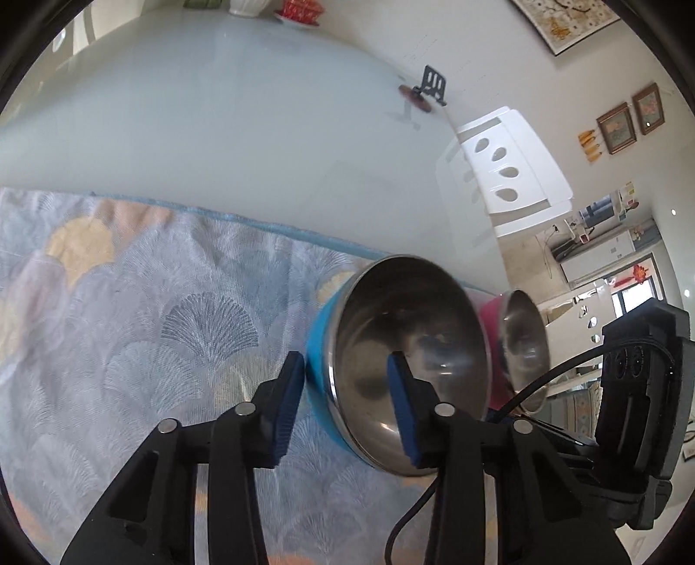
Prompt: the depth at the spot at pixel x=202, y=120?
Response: 18.1 centimeters

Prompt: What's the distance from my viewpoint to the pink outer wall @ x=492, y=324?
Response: 19.2 centimeters

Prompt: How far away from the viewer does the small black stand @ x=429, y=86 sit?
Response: 43.1 centimeters

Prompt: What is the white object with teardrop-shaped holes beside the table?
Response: A chair

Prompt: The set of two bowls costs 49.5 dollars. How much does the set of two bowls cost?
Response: 49.5 dollars

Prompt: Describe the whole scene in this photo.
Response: A black gripper reaches over a table partly covered by a cloth with a fan-like pattern, with its fingers around the edge of a blue bowl. A pink bowl sits just beyond it, and a few small items stand near the table's far edge. Behind the table are a white chair, framed pictures on the wall and more of the room.

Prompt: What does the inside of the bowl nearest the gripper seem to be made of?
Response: Shiny metal, likely stainless steel

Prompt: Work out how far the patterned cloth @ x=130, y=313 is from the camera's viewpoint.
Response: 11.0 centimeters

